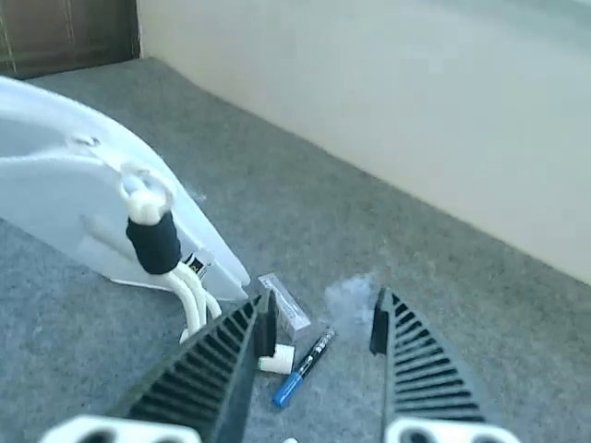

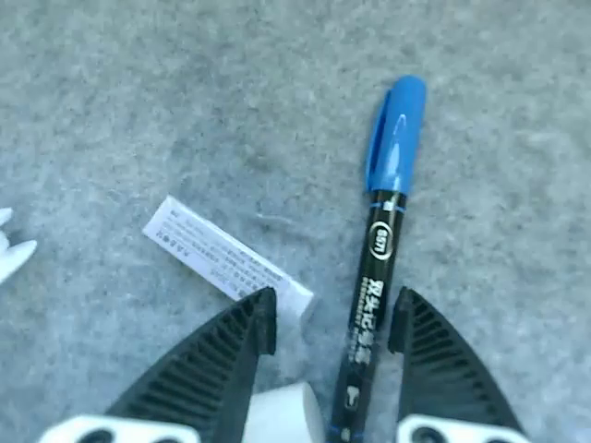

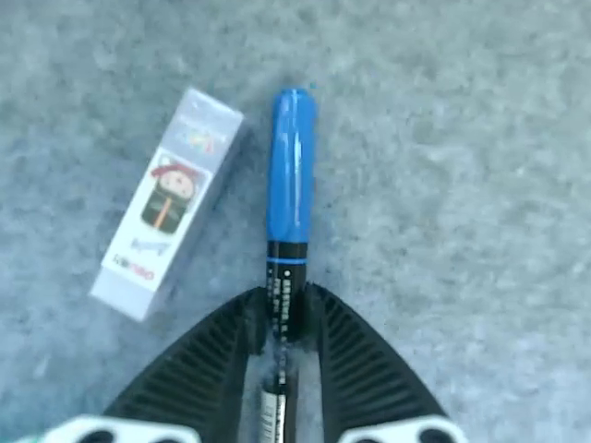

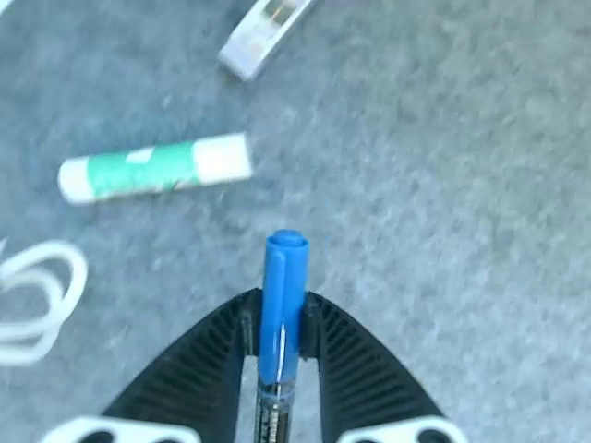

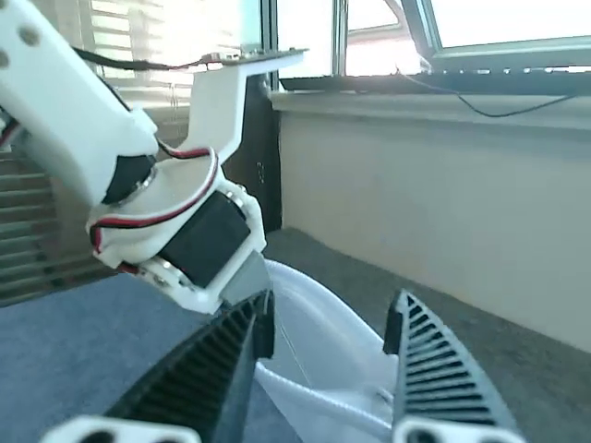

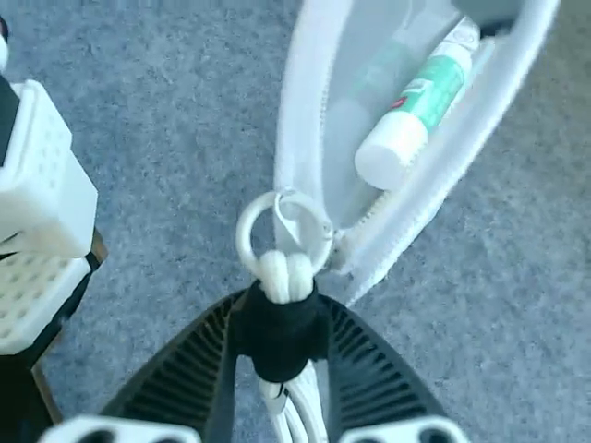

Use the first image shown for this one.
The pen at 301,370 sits 11.8 inches from the camera.
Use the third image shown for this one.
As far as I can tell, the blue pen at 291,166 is 4.9 inches from the camera.
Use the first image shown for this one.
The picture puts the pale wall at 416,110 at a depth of 18.5 inches.
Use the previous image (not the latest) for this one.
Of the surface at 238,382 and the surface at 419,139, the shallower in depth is the surface at 238,382.
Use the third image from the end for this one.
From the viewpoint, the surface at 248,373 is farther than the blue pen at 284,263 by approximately 4.0 inches.
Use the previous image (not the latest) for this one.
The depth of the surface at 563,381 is 16.3 inches.
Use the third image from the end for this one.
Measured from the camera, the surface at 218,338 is 4.1 inches away.
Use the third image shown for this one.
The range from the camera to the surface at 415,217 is 5.0 inches.
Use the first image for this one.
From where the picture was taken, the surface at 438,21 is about 16.3 inches away.
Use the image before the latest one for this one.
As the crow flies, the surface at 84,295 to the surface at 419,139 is 20.2 inches.
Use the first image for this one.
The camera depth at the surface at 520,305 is 15.7 inches.
